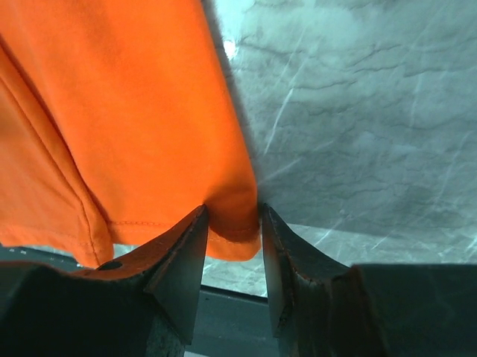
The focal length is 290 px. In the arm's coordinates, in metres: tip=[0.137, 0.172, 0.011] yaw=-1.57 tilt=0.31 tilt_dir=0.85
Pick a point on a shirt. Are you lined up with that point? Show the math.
Shirt: at (134, 111)
Going straight down, the gripper lands at: (234, 213)
Offset right in the picture ≈ -0.042 m
Offset up in the picture ≈ 0.052 m
Picture right, in the arm's axes = (cos(yaw), sin(yaw)) = (cos(-1.57), sin(-1.57)) = (0.001, -1.000)
Picture up, in the arm's axes = (-sin(yaw), cos(yaw)) = (1.000, 0.001)
Move = offset right × picture right + offset up × picture up = -0.042 × (0.001, -1.000) + 0.052 × (1.000, 0.001) = (0.052, 0.042) m
Target = tip + move = (0.137, 0.172) + (0.052, 0.042) = (0.189, 0.214) m
Length of the move = √(0.052² + 0.042²) = 0.067 m
Lined up (within 0.02 m)? 0.067 ≥ 0.02, so no
